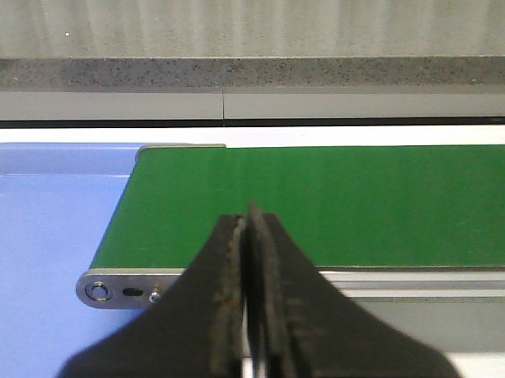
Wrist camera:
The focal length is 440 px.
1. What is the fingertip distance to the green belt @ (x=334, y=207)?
around 20.4 cm
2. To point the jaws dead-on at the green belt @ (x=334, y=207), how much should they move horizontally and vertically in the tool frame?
6.6 cm to the right, 7.8 cm down
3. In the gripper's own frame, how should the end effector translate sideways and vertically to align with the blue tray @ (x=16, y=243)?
18.9 cm to the left, 14.1 cm down
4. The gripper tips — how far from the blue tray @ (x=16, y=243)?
around 33.1 cm
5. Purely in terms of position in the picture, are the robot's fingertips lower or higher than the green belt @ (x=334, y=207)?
lower
